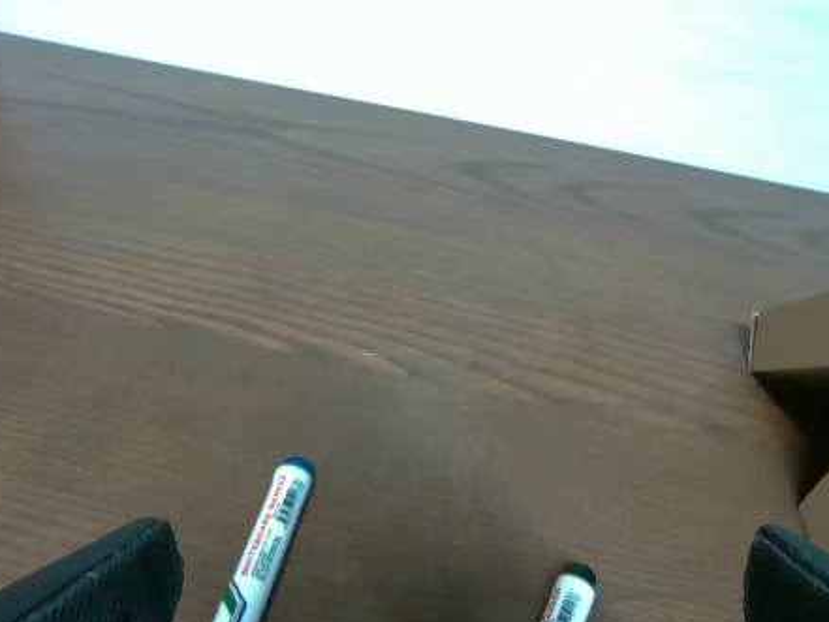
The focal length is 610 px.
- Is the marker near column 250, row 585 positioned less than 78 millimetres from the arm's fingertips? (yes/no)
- No
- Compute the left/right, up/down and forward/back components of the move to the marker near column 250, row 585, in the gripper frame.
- Left: 73 millimetres, down: 102 millimetres, forward: 85 millimetres
